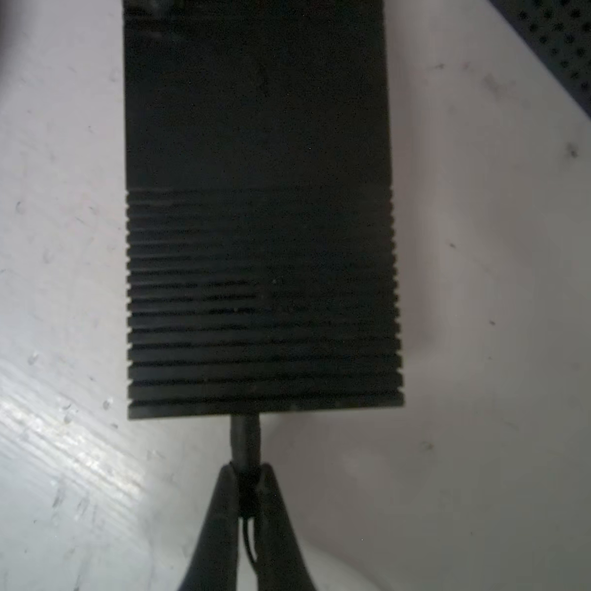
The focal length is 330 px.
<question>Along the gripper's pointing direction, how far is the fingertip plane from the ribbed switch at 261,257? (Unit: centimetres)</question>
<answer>1.6 centimetres ahead.</answer>
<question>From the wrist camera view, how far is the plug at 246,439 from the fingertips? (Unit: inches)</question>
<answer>Around 0.7 inches, I'd say.</answer>
